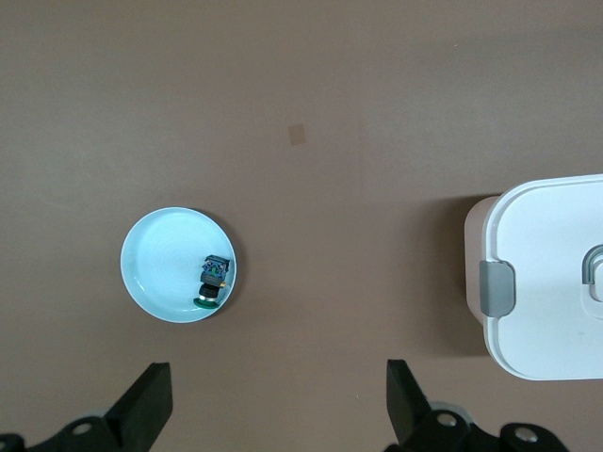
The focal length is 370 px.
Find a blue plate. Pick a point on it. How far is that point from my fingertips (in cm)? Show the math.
Where the fingertips would meet: pixel (281, 368), depth ≈ 16.4 cm
Blue plate: pixel (166, 249), depth ≈ 58.7 cm
Forward = object depth − fingertip depth = 58.7 − 16.4 = 42.3 cm
Right of the fingertips ≈ -21.2 cm
Down from the fingertips ≈ -3.2 cm
Distance = √(forward² + right² + down²) = √(42.3² + (-21.2)² + (-3.2)²) = 47.4 cm
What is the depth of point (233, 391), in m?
0.613
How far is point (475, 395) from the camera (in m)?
0.593
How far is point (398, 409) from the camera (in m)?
0.129
